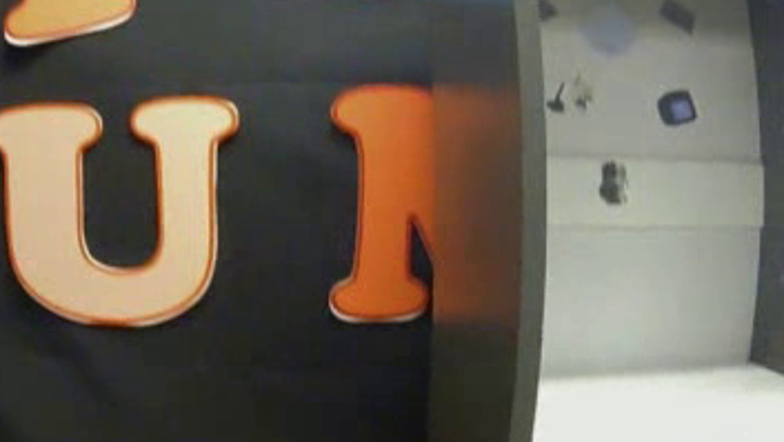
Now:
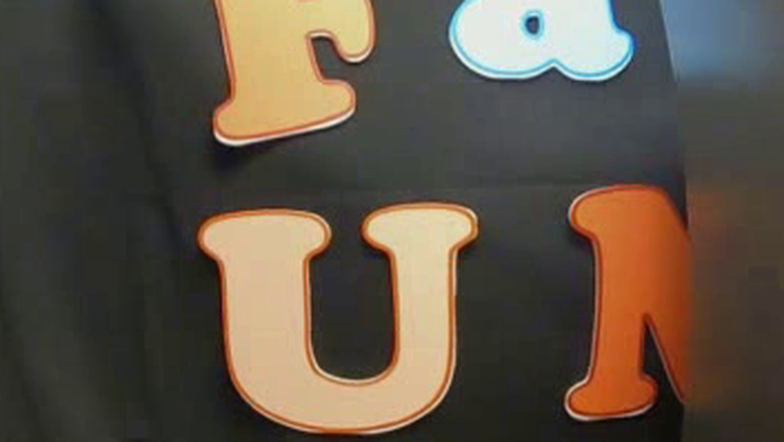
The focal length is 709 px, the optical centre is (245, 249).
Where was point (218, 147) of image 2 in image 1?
[8, 47]
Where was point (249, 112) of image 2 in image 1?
[37, 14]
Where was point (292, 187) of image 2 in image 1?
[74, 84]
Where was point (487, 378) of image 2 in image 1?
[248, 271]
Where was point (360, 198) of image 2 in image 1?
[133, 93]
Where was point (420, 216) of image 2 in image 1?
[184, 109]
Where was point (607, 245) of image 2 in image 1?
[370, 143]
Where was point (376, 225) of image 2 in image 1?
[143, 117]
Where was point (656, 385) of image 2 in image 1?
[424, 289]
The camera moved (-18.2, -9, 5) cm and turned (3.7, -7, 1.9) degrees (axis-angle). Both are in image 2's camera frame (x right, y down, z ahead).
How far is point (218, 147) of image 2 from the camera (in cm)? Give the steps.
Match in image 1: (8, 47)
Lens distortion: too large to triangulate
Depth by eye ~ 90.3 cm
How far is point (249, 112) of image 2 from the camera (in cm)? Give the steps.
Match in image 1: (37, 14)
Lens distortion: too large to triangulate
Depth by eye ~ 88.5 cm
